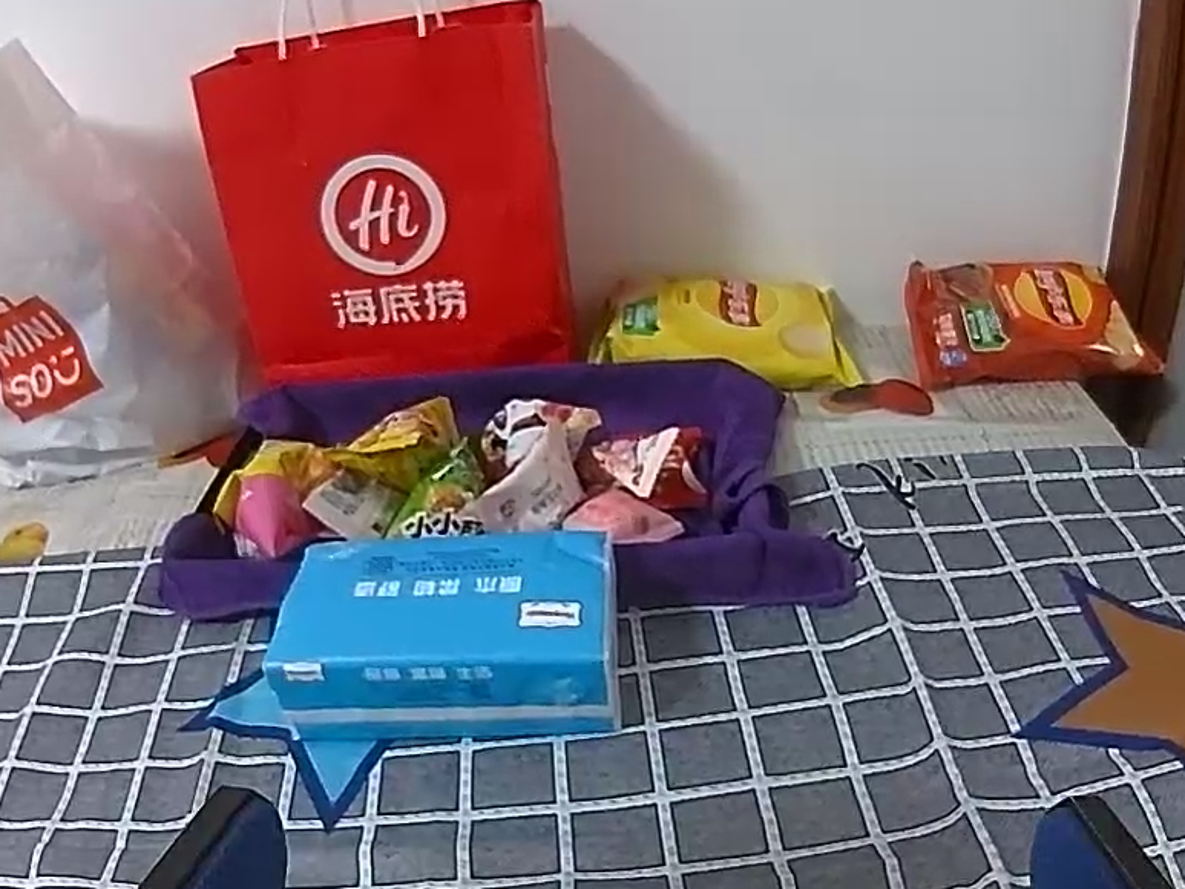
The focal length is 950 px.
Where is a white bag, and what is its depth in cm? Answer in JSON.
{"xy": [40, 291], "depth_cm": 52.3}
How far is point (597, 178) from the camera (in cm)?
67.2
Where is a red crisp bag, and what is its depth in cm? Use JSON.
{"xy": [986, 319], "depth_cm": 66.7}
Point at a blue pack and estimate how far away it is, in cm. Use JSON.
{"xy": [397, 638], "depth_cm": 39.8}
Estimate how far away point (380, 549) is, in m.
0.441
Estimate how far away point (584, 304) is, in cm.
73.3
